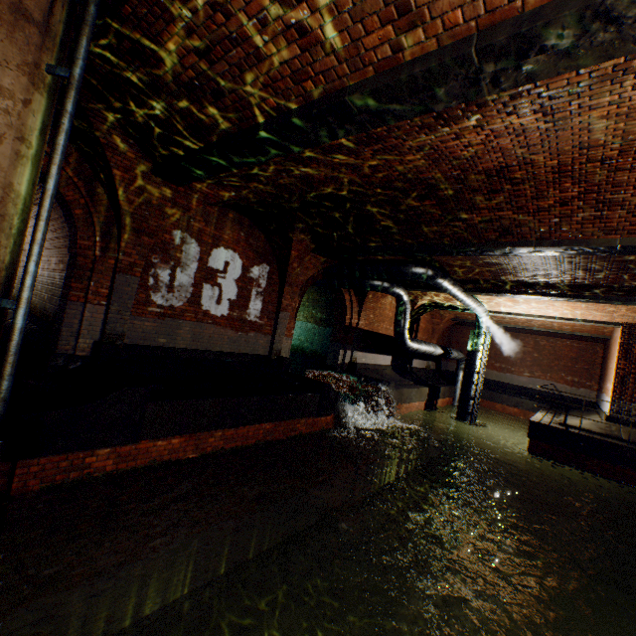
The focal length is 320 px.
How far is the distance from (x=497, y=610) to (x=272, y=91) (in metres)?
14.0

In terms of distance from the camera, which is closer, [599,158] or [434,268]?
[599,158]

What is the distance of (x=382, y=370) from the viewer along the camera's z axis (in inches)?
664

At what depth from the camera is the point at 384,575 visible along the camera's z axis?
9617mm

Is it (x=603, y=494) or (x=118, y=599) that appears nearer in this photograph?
(x=118, y=599)

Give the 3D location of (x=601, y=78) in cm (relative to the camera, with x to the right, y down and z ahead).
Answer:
(258, -218, 289)

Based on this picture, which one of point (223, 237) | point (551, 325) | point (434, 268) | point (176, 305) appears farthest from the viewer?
point (551, 325)

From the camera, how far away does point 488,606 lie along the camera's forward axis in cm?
952

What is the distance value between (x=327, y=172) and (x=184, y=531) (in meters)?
7.74

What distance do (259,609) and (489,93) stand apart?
33.8ft

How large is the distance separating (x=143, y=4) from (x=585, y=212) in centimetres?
677

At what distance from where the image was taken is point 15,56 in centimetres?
264

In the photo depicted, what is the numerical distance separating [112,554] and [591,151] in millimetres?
9671

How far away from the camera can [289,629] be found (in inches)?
286

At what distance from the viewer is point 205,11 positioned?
10.3 feet

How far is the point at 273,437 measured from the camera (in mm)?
8344

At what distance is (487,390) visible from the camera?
2219cm

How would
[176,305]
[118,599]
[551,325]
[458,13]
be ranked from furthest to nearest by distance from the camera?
[551,325]
[176,305]
[118,599]
[458,13]

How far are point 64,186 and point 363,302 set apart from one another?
10924 mm

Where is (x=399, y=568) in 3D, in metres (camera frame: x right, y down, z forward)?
(2.60, 7.95, 10.08)

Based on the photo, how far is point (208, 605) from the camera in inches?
273

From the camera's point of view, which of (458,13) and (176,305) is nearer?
(458,13)

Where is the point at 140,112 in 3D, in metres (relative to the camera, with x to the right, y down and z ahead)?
(-2.75, -3.18, 4.93)
